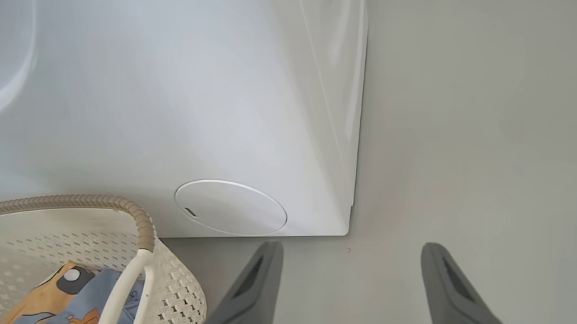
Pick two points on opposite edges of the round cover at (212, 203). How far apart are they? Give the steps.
Physical span ~ 10.6 cm
Endpoints: (174, 193), (284, 224)
Span in pixels = sqrt((284 - 174)**2 + (224 - 193)**2) = 114 px
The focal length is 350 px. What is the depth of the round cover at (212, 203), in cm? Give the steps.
Distance = focal length * physical span / span in pixels = 350 * 10.6 / 114 = 32.5 cm
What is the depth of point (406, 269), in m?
0.39
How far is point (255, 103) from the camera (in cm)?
23.0
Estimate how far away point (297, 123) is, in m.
0.24
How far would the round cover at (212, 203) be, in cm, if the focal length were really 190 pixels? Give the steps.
Distance = focal length * physical span / span in pixels = 190 * 10.6 / 114 = 17.7 cm
